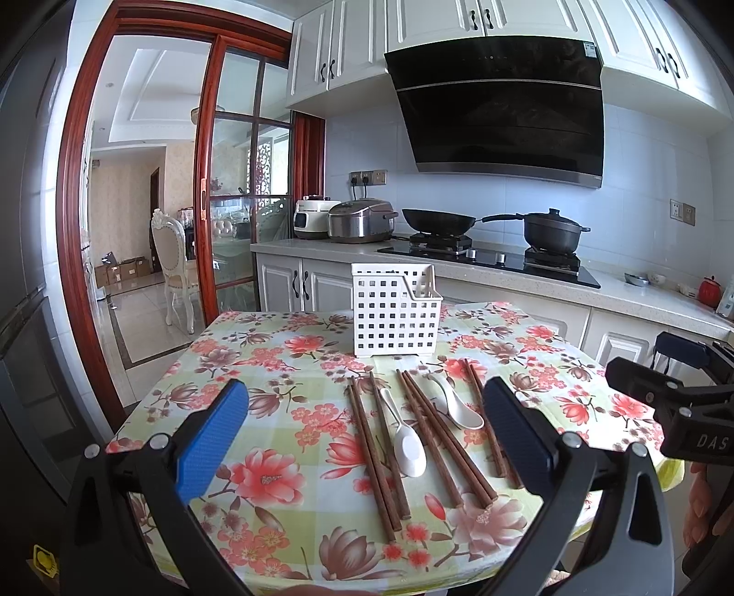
How far is pixel [229, 174] from where the picture was taken?
(1) 1.1 feet (2) 9.0 feet (3) 2.3 feet (4) 4.5 feet
Answer: 4
Distance of pixel [245, 188] from the lens?
(1) 4.9 feet (2) 10.4 feet
Answer: 1
Is pixel [570, 278] more than 1.6 feet from where the picture was taken?
(1) Yes (2) No
Answer: 1
